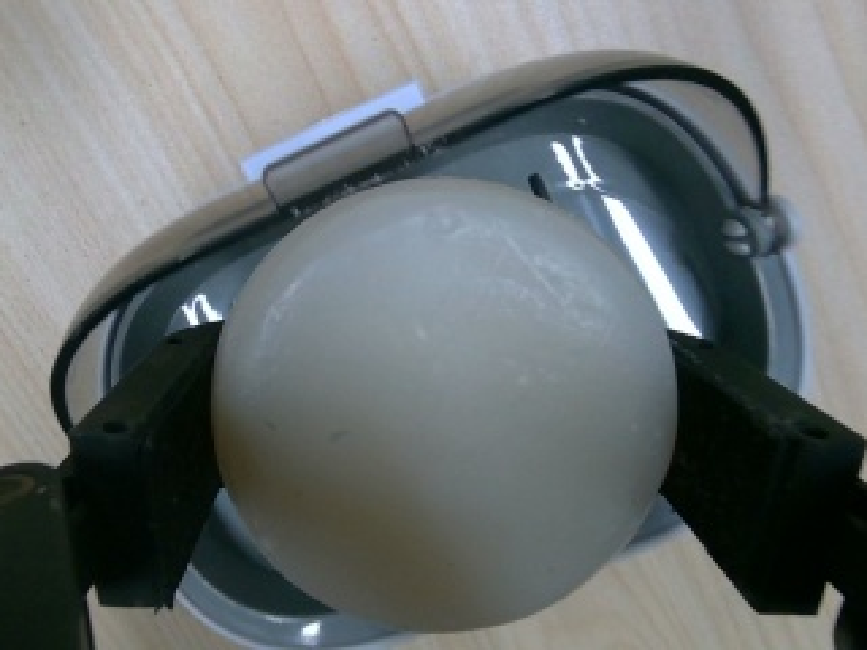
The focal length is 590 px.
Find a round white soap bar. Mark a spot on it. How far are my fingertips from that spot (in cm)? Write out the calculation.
Where the fingertips would meet: at (424, 369), depth ≈ 11.2 cm
Round white soap bar: at (445, 383), depth ≈ 7.5 cm
Ahead = object depth − fingertip depth = 7.5 − 11.2 = -3.7 cm
Right of the fingertips ≈ 0.0 cm
Down from the fingertips ≈ -0.1 cm
Total distance = √(ahead² + right² + down²) = √((-3.7)² + 0.0² + (-0.1)²) = 3.7 cm
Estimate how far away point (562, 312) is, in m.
0.07
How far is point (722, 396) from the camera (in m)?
0.08
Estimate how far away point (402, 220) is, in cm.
7.4
